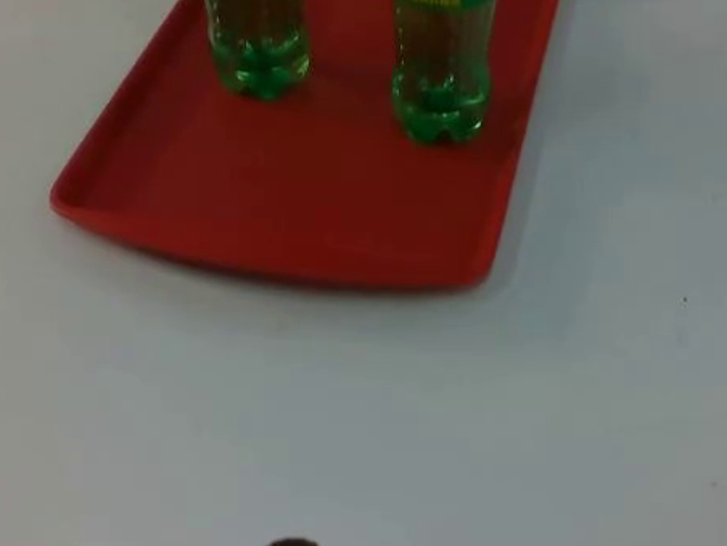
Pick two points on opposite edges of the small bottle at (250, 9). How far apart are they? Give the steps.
Physical span ≈ 5.7 cm
Edges: (208, 12), (301, 6)
Span in the image = √((301 - 208)² + (12 - 6)²) = 93 px
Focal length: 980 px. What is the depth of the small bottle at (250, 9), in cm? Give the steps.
Depth = focal length · physical span / span in the image = 980 · 5.7 / 93 = 60.1 cm
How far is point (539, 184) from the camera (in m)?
0.578
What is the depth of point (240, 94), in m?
0.635
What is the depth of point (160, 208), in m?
0.569
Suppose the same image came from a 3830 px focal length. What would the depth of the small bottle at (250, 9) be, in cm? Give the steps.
Depth = focal length · physical span / span in the image = 3830 · 5.7 / 93 = 234.7 cm
